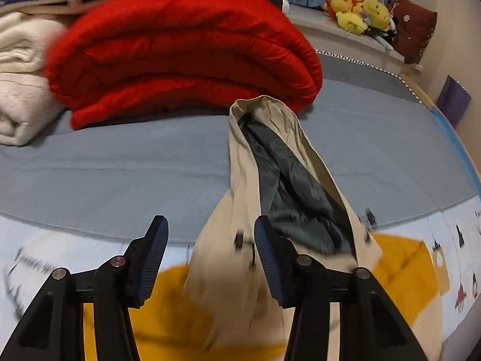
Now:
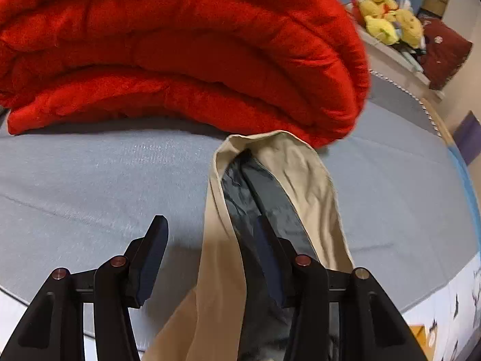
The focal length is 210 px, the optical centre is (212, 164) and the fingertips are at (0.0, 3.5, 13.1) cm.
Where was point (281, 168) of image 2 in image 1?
[269, 118]
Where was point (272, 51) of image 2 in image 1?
[253, 56]
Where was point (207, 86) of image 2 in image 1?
[220, 81]
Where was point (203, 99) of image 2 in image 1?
[218, 89]
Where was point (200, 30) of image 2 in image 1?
[214, 50]
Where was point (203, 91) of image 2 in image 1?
[218, 84]
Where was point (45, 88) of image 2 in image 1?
[110, 90]
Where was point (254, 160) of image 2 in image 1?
[253, 118]
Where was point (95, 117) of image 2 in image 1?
[143, 110]
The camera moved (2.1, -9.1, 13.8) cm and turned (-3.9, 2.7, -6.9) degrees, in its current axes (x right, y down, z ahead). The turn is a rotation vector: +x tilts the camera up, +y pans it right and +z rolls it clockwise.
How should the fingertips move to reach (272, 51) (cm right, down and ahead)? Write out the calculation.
Match in image 1: (253, 56)
Lens distortion: too large to triangulate
Depth ≈ 15.8 cm
Right of the camera ≈ 5.2 cm
Down from the camera ≈ -9.8 cm
From the fingertips = (right, down, depth) - fingertips = (5.2, -9.8, 15.8) - (0.0, 3.5, 13.1) = (5.2, -13.3, 2.7) cm
Would the fingertips close on that exact spot? no
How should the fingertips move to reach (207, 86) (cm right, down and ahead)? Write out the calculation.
Match in image 1: (220, 81)
Lens distortion: too large to triangulate
Depth ≈ 21.5 cm
Right of the camera ≈ -0.6 cm
Down from the camera ≈ -8.4 cm
From the fingertips = (right, down, depth) - fingertips = (-0.6, -8.4, 21.5) - (0.0, 3.5, 13.1) = (-0.6, -11.9, 8.4) cm
Would the fingertips close on that exact spot? no
